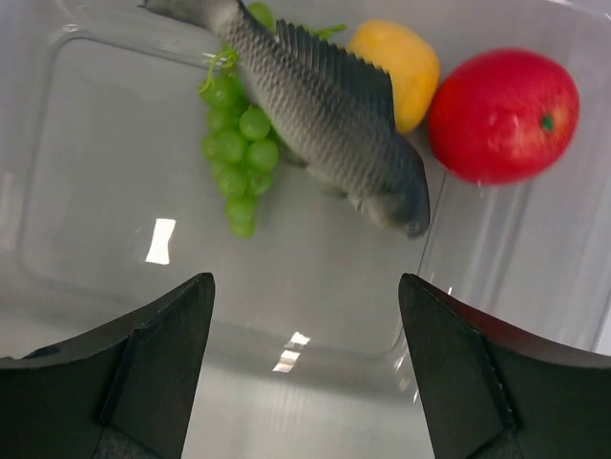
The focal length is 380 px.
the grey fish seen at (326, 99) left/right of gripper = right
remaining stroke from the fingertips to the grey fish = 9 centimetres
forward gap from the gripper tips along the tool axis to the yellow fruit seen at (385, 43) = 13 centimetres
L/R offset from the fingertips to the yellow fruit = right 4 centimetres
